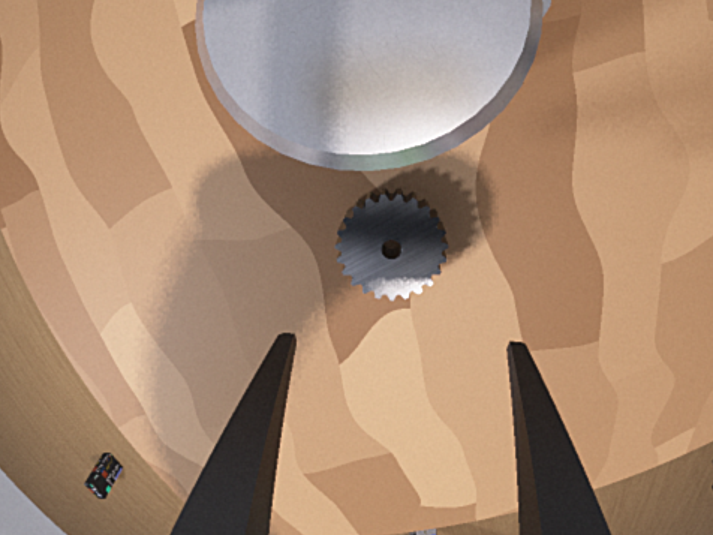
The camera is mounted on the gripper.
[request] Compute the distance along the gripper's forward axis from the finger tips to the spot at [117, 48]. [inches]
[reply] ~5 inches.
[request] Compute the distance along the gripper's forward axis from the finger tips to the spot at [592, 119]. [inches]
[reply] ~4 inches.
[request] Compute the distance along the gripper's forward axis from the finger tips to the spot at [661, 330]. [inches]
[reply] ~3 inches.
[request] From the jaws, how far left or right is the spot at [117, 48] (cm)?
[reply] Left: 16 centimetres.
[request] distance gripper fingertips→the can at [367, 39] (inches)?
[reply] ~3 inches.
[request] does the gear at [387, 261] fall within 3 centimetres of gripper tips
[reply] No.
